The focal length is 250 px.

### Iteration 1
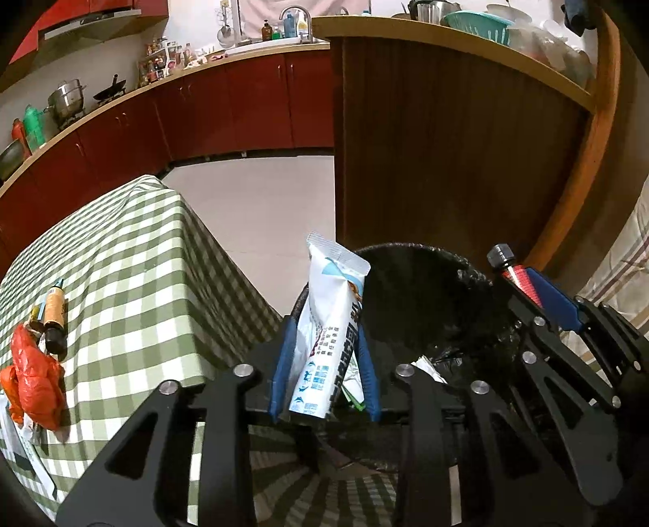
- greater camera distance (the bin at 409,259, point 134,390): bin at 409,259
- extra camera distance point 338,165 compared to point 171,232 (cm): 29
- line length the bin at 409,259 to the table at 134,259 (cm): 28

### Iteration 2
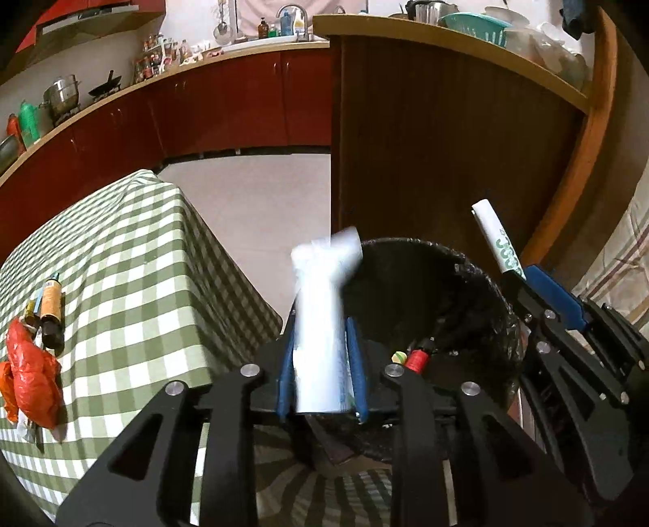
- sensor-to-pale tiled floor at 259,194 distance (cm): 130
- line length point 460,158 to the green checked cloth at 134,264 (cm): 54

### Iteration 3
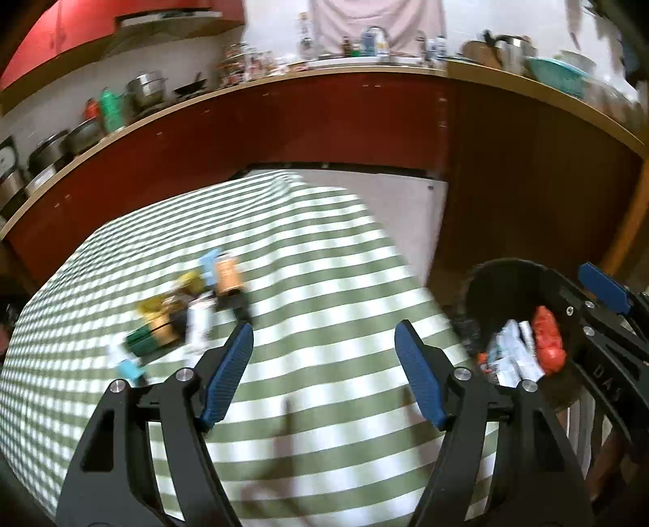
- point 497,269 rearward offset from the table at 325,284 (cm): 8
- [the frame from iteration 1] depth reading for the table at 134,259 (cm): 18
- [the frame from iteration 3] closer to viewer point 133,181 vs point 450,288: point 450,288

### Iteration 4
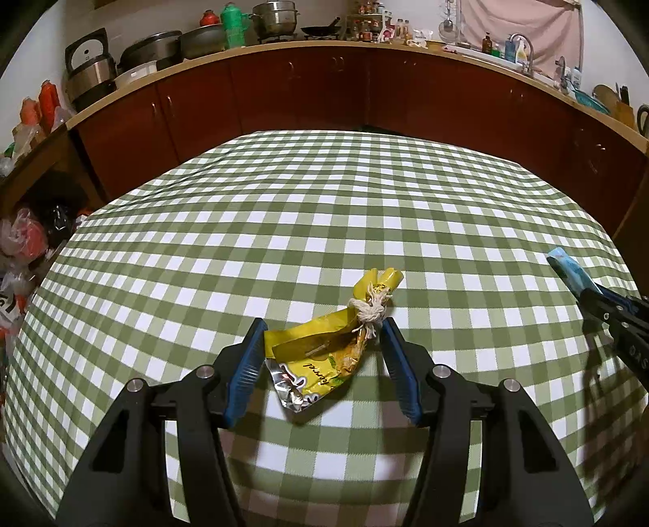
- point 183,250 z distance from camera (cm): 19
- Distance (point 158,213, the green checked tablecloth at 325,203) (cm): 19
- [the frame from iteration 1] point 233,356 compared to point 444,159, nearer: point 233,356
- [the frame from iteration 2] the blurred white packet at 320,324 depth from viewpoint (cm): 10

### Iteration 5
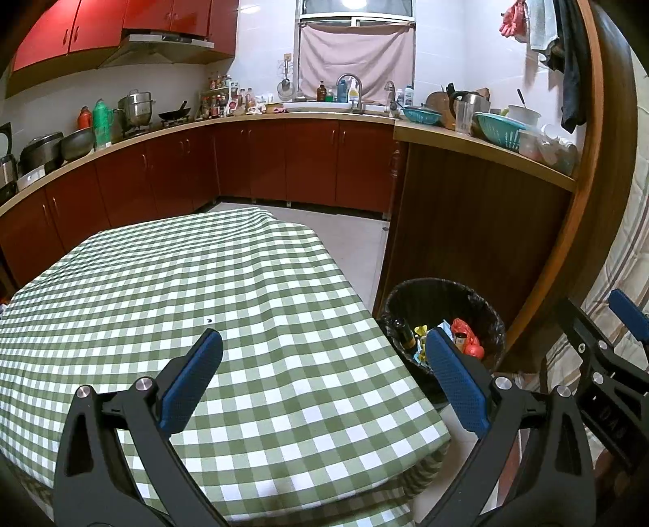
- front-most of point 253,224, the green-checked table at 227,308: green-checked table at 227,308
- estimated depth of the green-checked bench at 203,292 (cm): 31
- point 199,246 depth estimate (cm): 42
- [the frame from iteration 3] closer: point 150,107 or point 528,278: point 528,278
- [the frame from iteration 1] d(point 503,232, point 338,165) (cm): 44
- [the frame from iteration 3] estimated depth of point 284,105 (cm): 151
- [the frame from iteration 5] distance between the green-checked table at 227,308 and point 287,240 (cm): 17
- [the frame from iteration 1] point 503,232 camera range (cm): 52
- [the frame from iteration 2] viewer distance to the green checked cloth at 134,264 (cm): 16
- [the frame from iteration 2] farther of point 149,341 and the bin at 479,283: bin at 479,283
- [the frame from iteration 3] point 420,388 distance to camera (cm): 8
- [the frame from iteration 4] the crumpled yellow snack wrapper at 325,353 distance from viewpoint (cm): 11
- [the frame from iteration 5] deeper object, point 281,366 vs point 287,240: point 287,240
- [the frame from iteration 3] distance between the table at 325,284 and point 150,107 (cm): 187
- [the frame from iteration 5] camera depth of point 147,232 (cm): 49
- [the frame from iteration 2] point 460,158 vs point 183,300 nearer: point 183,300
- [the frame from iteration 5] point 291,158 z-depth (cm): 175
